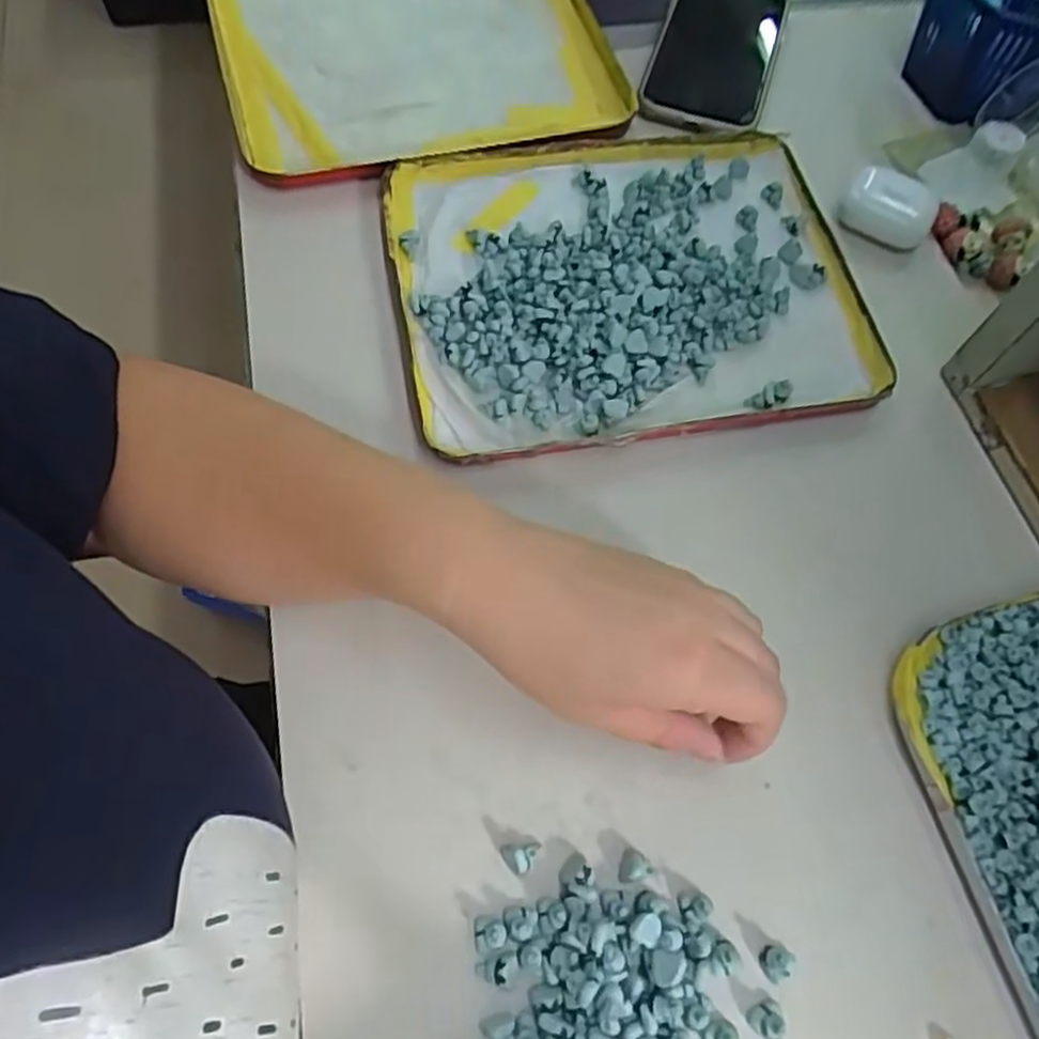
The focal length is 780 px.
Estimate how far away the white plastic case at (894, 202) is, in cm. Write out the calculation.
Edge pixels: (844, 192), (930, 230)
Physical span ≈ 5.6 cm
Span in the image = √((930 − 844)² + (230 − 192)²) = 94 px
Depth = focal length × physical span / span in the image = 780 × 5.6 / 94 = 46.5 cm
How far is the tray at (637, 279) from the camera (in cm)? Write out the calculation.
Edge pixels: (396, 320), (847, 263)
Physical span ≈ 24.6 cm
Span in the image = √((847 − 396)² + (320 − 263)²) = 455 px
Depth = focal length × physical span / span in the image = 780 × 24.6 / 455 = 42.2 cm
